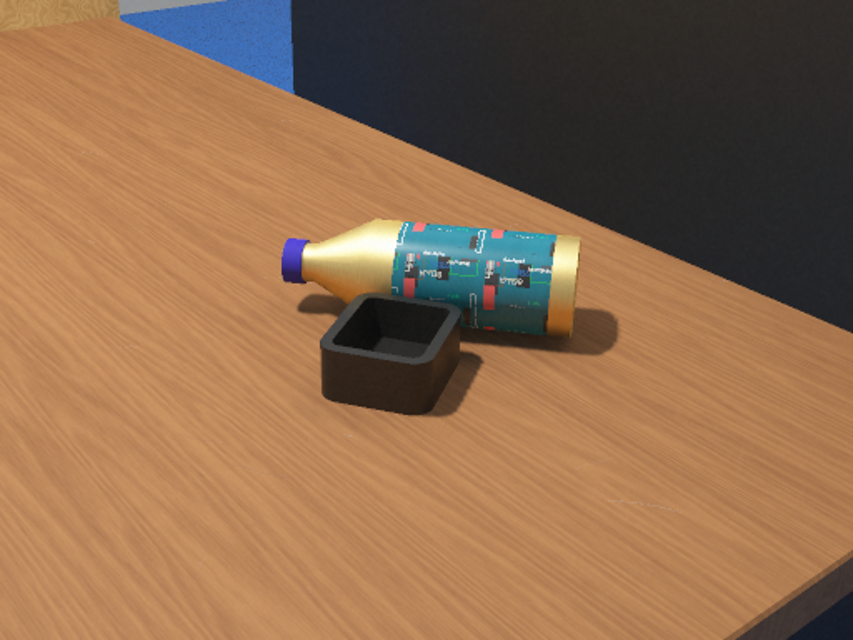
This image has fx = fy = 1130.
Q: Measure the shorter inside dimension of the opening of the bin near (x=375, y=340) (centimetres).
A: 5.6 centimeters.
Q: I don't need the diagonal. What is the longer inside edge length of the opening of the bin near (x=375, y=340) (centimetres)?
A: 6.6 centimeters.
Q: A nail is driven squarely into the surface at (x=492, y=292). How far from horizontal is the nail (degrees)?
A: 11°.
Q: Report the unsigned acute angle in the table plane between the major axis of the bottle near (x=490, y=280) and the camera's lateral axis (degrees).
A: 10°.
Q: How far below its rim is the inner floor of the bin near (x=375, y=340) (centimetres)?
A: 2.8 centimeters.
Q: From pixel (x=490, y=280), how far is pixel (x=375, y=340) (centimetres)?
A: 8.2 centimeters.
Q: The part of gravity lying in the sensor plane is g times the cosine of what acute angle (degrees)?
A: 28°.
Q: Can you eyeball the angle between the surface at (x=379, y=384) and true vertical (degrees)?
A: 0°.
